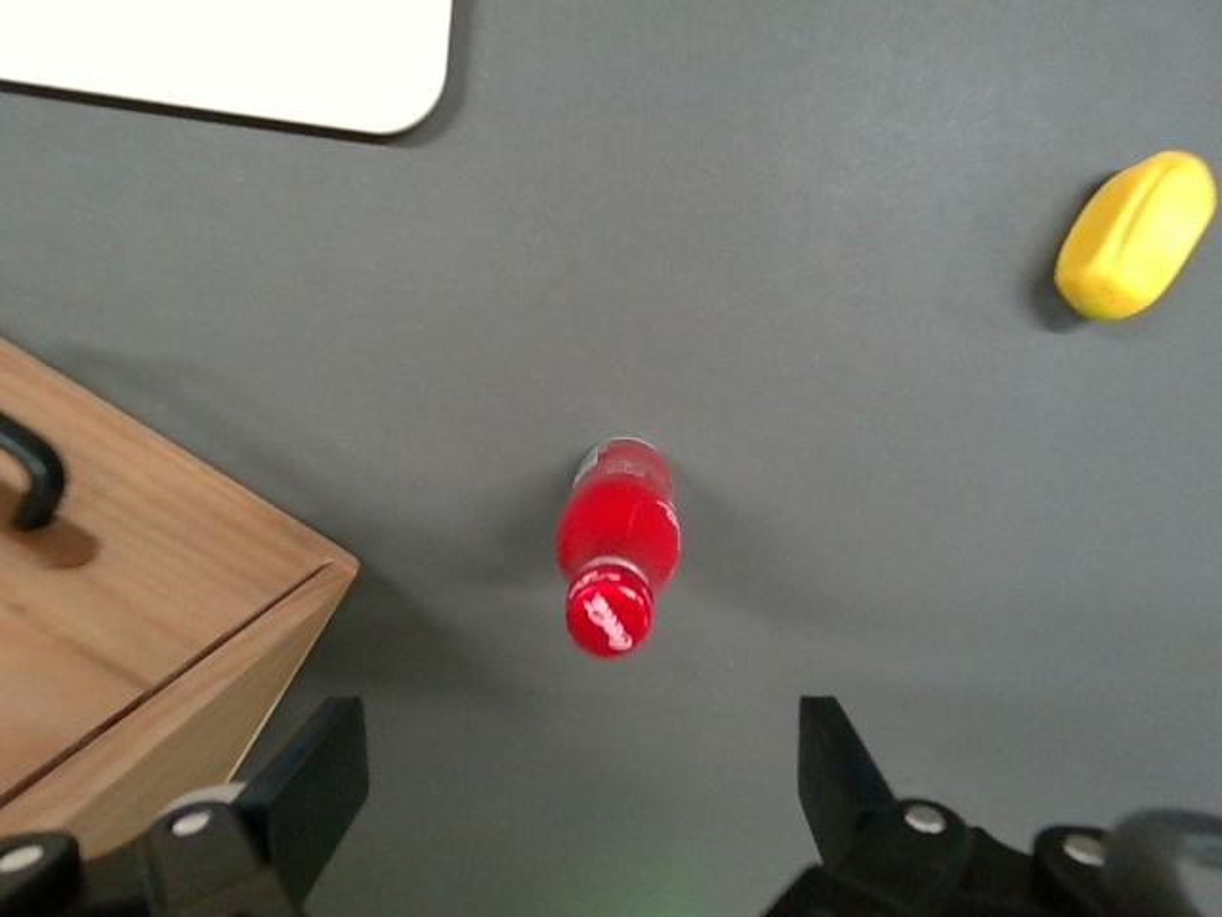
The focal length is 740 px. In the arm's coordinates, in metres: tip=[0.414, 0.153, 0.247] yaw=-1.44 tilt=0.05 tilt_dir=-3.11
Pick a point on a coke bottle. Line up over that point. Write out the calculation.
Coke bottle: pixel (615, 545)
Spot straight below the gripper: (591, 583)
Gap right in the image: about 0.007 m
Gap up in the image: about 0.001 m
Image right, in the arm's axes = (cos(yaw), sin(yaw)) = (cos(-1.44), sin(-1.44)) = (0.130, -0.991)
Image up, in the arm's axes = (-sin(yaw), cos(yaw)) = (0.991, 0.130)
Move = gap right * image right + gap up * image up = 0.007 * (0.130, -0.991) + 0.001 * (0.991, 0.130) = (0.002, -0.007) m
Goal = tip + move = (0.414, 0.153) + (0.002, -0.007) = (0.416, 0.146) m
Distance to move = sqrt(0.002^2 + (-0.007)^2) = 0.007 m
Lined up before the move (within 0.02 m)? 0.007 < 0.02, so yes
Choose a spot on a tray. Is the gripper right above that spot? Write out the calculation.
Tray: pixel (230, 48)
Spot straight below the gripper: (591, 583)
Gap right in the image: about -0.185 m
Gap up in the image: about 0.222 m
Image right, in the arm's axes = (cos(yaw), sin(yaw)) = (cos(-1.44), sin(-1.44)) = (0.130, -0.991)
Image up, in the arm's axes = (-sin(yaw), cos(yaw)) = (0.991, 0.130)
Move = gap right * image right + gap up * image up = -0.185 * (0.130, -0.991) + 0.222 * (0.991, 0.130) = (0.196, 0.212) m
Goal = tip + move = (0.414, 0.153) + (0.196, 0.212) = (0.610, 0.365) m
Distance to move = sqrt(0.196^2 + 0.212^2) = 0.289 m
Lined up (within 0.02 m)? 0.289 >= 0.02, so no
